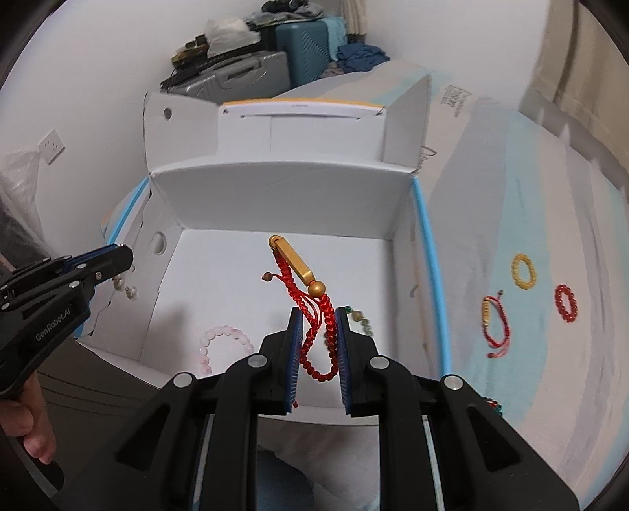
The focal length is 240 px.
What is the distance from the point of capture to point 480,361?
0.766ft

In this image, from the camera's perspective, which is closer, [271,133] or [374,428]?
[374,428]

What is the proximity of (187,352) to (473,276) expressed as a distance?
1.294 feet

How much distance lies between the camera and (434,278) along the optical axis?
0.173m

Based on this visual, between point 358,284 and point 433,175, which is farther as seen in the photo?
point 433,175

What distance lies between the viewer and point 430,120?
0.572m

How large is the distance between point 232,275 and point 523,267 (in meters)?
0.456

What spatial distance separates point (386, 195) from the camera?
0.872 ft

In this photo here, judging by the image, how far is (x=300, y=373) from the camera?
239mm

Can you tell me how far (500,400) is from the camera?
0.661 feet

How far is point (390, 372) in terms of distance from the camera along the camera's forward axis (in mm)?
69

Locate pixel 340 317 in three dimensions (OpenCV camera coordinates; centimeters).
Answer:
(0.9, 2.8, 11.0)

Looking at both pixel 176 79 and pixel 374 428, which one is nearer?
pixel 374 428

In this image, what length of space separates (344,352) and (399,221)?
23.3cm

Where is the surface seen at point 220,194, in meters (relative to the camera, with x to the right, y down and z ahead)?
(-0.128, -0.078, 0.282)

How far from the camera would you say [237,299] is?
0.286m

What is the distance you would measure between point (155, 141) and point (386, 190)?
31.4 centimetres

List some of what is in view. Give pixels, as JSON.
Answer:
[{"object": "red cord bracelet", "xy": [314, 310]}]
